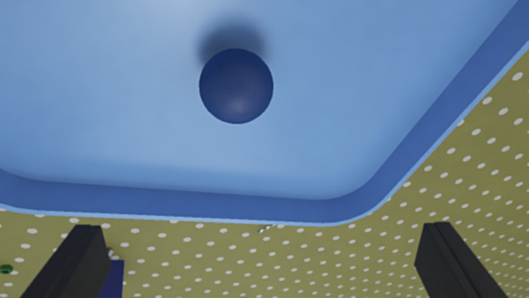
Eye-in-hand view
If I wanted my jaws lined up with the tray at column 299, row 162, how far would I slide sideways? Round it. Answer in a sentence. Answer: To be in line with the tray at column 299, row 162, the fingertips should slide 3 cm to the right.
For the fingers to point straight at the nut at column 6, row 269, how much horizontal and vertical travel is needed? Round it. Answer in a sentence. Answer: To aim the arm at the nut at column 6, row 269, jog it 24 cm to the left and 19 cm down.
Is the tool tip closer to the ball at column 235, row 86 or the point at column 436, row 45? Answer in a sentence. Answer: Weighing the ball at column 235, row 86 against the point at column 436, row 45, the one closer to the hand is the ball at column 235, row 86.
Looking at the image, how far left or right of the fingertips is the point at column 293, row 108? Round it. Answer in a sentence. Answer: Measured sideways from the fingers, the position of the point at column 293, row 108 is 2 cm to the right.
